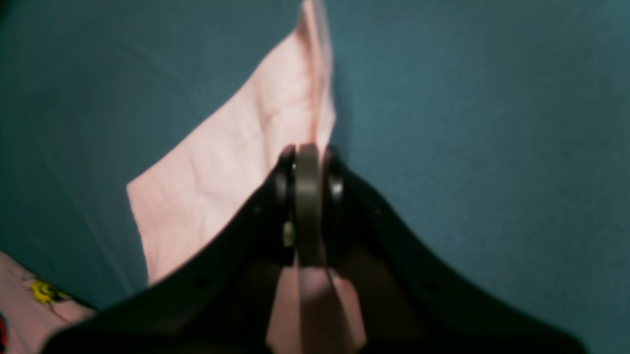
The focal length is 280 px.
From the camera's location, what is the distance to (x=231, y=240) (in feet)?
0.238

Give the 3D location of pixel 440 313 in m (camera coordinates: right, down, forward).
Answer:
(0.023, 0.024, 0.050)

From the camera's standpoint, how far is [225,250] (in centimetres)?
6.9

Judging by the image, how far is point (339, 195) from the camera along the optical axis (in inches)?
3.71

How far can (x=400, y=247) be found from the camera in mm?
68

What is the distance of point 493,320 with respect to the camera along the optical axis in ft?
0.160

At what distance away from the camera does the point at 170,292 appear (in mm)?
56

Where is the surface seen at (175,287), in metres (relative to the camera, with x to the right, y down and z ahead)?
(-0.028, 0.022, 0.057)

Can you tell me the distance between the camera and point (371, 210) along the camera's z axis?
0.081 m

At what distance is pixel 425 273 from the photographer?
0.060 m

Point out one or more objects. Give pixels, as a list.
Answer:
- sleeve [234,164]
